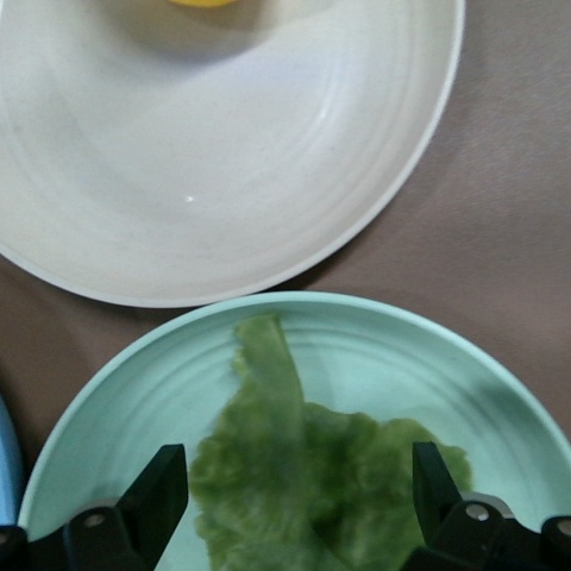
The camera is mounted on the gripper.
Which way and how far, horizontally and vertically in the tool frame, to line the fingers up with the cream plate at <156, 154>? 53 millimeters to the left; 108 millimeters up
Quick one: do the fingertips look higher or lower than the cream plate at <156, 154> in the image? lower
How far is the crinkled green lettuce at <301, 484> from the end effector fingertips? 11 millimeters
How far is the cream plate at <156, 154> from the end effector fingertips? 122 millimeters
